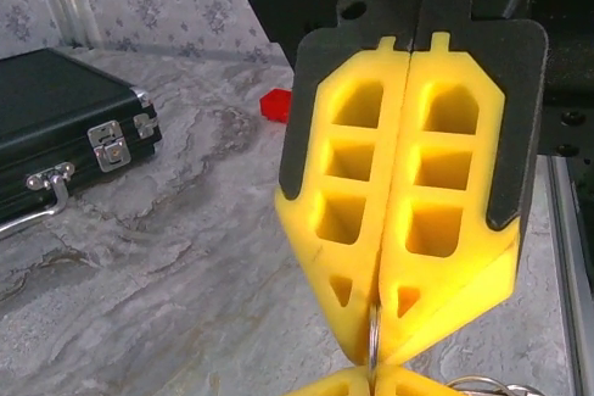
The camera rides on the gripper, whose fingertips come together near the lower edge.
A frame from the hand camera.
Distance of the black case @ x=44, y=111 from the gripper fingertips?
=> 415 mm
